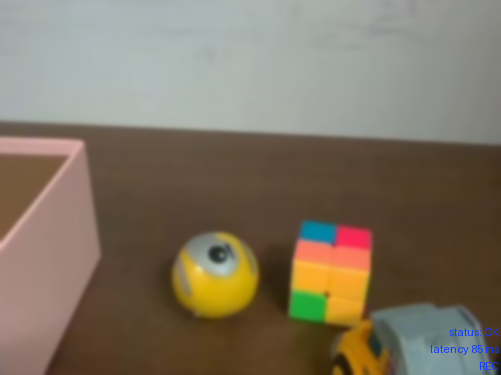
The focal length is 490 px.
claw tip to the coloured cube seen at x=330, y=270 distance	23 cm
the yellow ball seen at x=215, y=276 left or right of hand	Left
